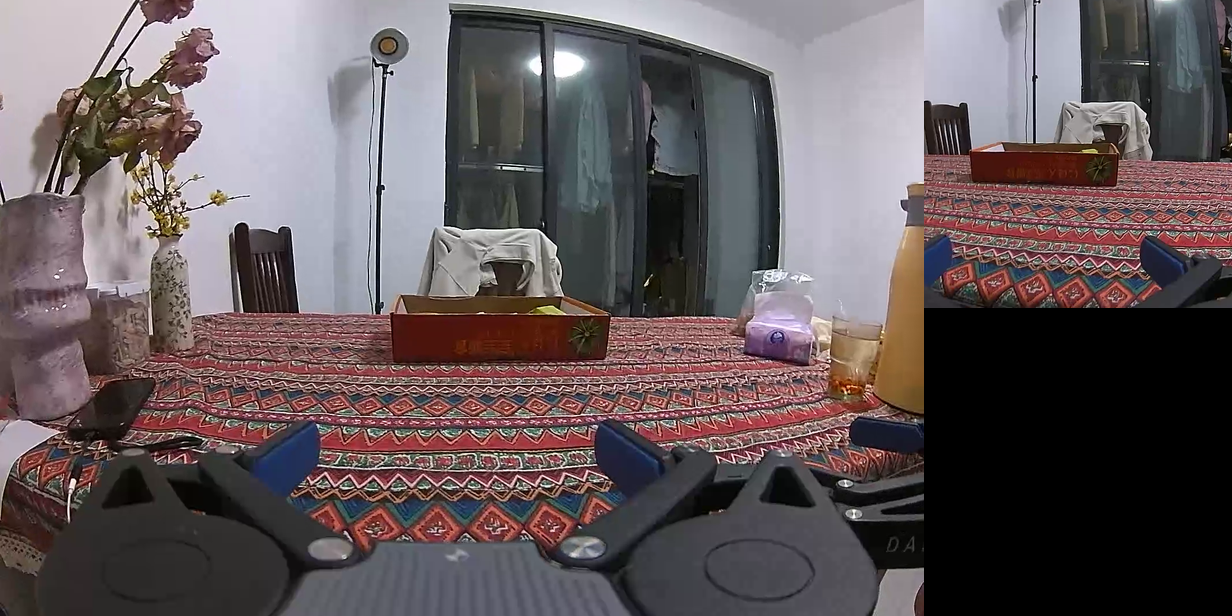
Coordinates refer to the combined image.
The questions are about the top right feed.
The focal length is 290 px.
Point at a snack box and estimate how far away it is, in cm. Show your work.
Location: (1044, 167)
Endpoints: (970, 164), (1119, 164)
Size in the image = 1119 − 970 = 149 px
True size ≈ 32.8 cm
Depth = focal length × true size ÷ size in the image = 290 × 32.8 ÷ 149 = 63.8 cm
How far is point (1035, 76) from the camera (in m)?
2.045
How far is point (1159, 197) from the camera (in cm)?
51.4
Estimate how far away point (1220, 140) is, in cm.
211.7
